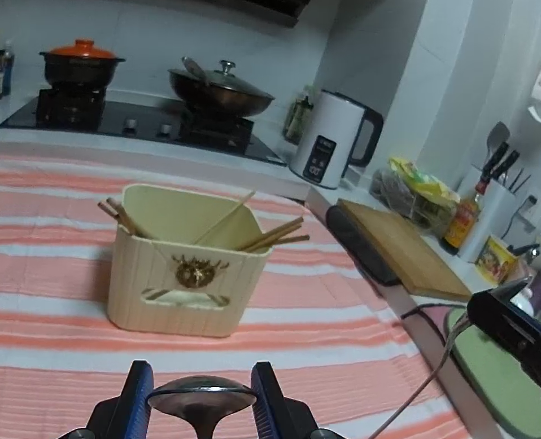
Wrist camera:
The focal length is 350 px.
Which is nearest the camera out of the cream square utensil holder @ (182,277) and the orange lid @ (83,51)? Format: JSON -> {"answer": "cream square utensil holder"}
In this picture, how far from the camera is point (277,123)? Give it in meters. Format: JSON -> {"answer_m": 1.425}
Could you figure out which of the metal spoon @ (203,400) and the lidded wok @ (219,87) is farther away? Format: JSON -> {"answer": "lidded wok"}
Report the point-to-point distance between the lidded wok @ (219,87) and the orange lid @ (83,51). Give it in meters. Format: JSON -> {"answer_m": 0.383}
